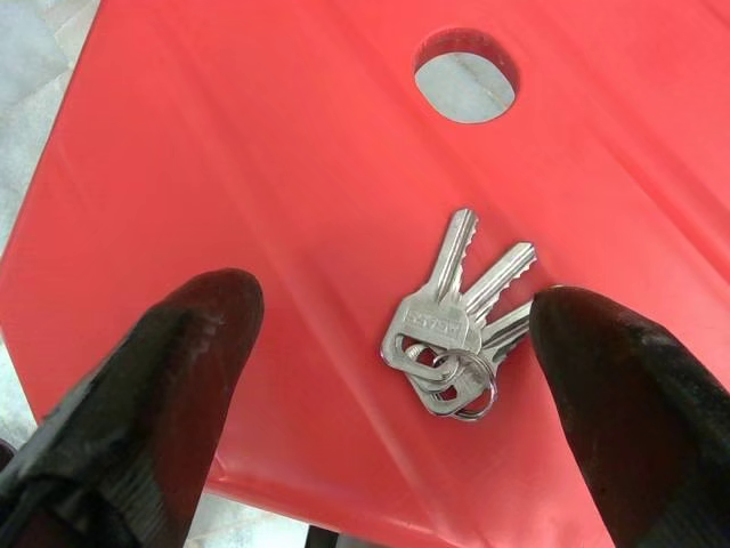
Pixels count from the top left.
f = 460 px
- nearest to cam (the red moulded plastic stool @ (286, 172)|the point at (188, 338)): the point at (188, 338)
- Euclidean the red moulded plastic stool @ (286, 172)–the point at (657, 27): 11 centimeters
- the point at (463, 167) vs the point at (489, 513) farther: the point at (463, 167)
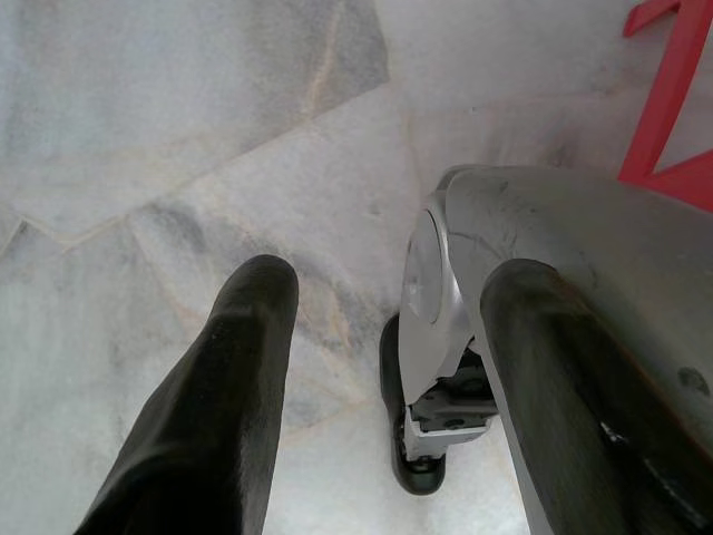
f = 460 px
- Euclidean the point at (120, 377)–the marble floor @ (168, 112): 33 centimeters
